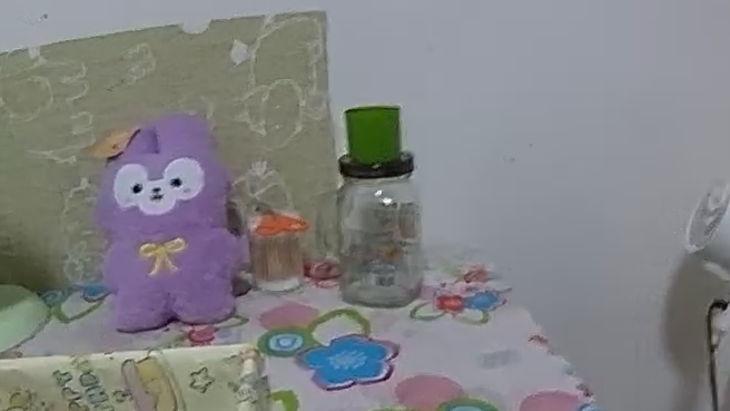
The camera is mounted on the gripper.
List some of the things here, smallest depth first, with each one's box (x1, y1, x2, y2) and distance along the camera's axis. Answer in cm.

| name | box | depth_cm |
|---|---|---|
| glass jar | [338, 151, 424, 307] | 64.1 |
| purple plush toy | [96, 114, 245, 332] | 64.4 |

